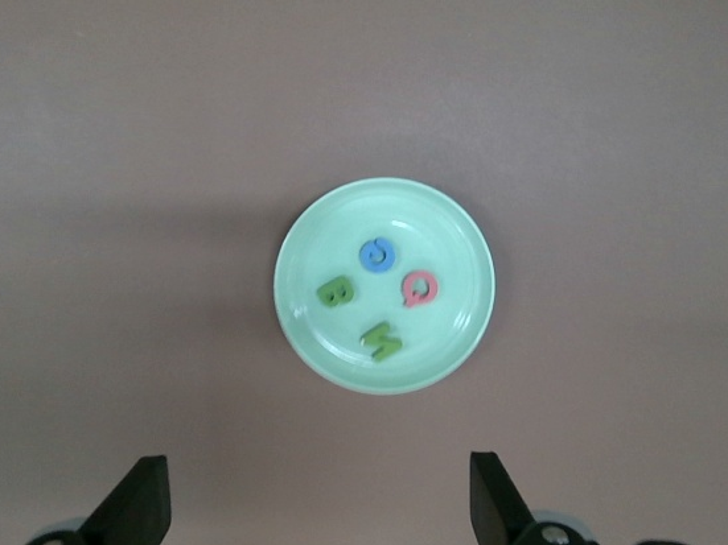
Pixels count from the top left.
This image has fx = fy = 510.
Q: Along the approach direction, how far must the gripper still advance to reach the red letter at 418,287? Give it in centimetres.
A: approximately 31.5 cm
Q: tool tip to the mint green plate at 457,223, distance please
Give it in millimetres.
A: approximately 327 mm
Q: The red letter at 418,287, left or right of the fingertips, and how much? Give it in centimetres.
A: right by 7.4 cm
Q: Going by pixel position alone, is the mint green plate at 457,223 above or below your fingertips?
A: above
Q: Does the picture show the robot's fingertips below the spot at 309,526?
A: no
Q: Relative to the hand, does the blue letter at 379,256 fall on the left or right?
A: right
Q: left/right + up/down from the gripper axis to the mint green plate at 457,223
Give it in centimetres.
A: right by 10.7 cm; up by 7.2 cm
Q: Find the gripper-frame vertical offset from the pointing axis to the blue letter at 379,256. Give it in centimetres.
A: up by 4.2 cm
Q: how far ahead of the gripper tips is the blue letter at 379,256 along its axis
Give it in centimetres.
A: approximately 31.6 cm
